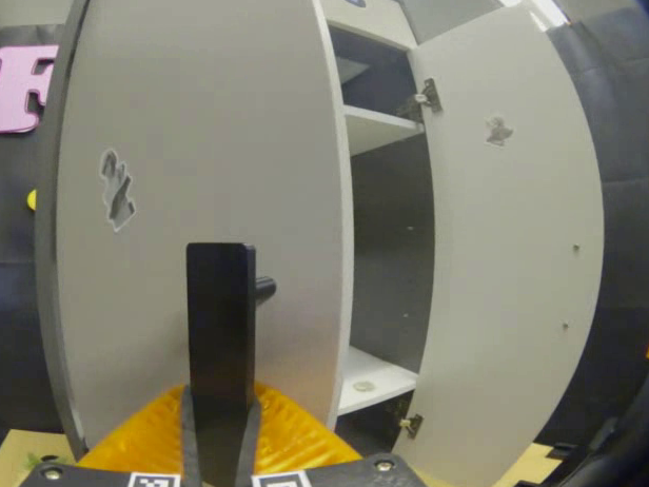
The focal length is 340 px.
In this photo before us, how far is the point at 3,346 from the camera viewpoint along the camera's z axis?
445mm

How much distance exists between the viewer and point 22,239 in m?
0.484

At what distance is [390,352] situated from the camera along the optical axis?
0.465 meters

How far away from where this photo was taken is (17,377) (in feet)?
1.516

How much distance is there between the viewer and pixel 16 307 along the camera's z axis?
0.472 meters

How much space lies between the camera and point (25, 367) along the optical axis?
478mm
